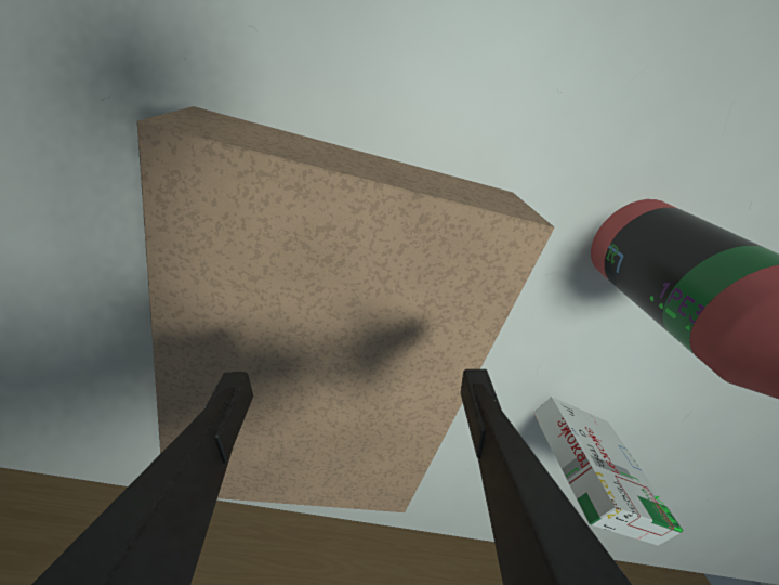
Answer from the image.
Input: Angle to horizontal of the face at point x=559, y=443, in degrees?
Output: 90 degrees
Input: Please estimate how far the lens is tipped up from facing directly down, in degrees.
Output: 32 degrees
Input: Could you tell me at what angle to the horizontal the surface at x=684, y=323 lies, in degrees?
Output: 90 degrees
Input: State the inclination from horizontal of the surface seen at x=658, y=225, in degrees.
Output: 90 degrees
